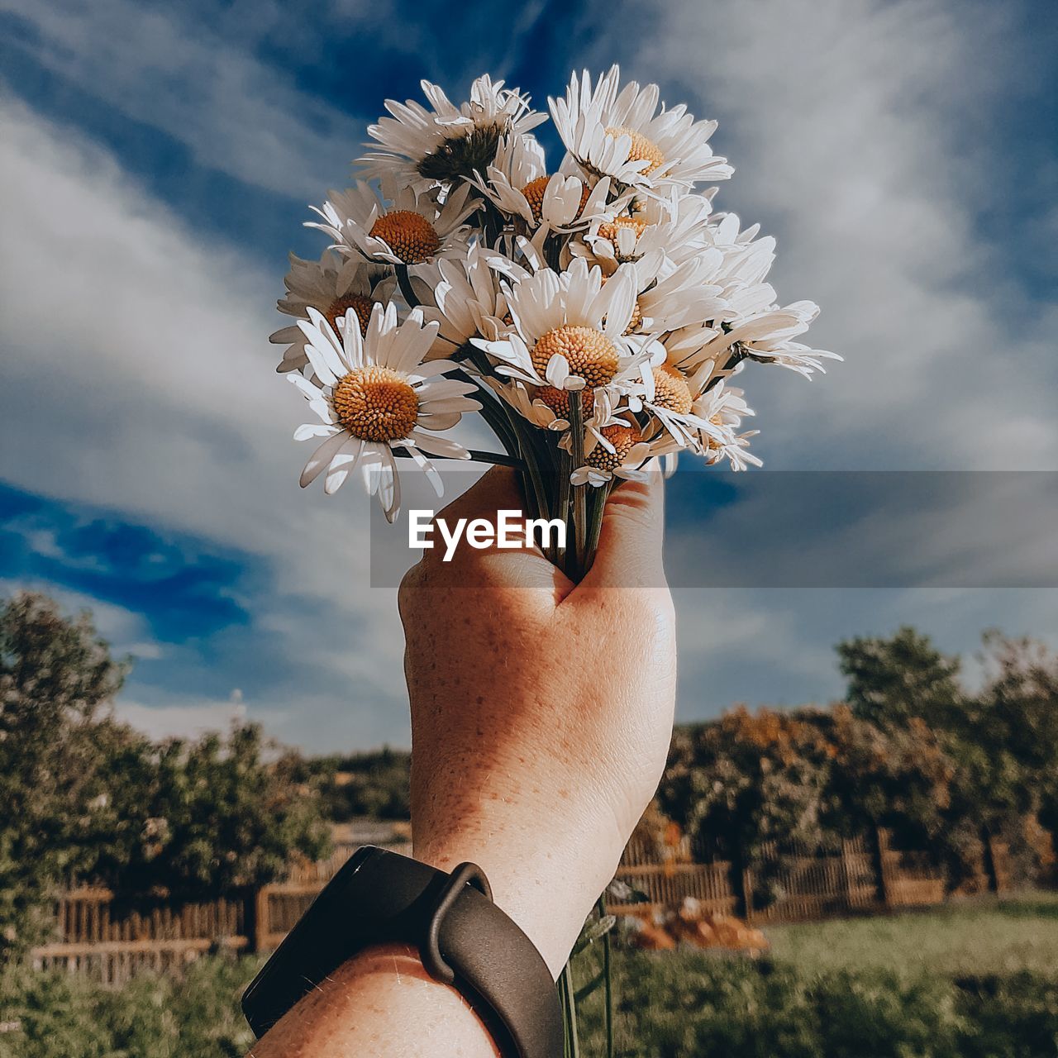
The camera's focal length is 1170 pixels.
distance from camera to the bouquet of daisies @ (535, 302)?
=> 349 mm
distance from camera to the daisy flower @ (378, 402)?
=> 352 mm
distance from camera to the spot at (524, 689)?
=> 332 mm
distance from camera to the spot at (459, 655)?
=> 345 mm
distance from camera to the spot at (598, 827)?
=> 324 mm
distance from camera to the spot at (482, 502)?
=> 382 mm
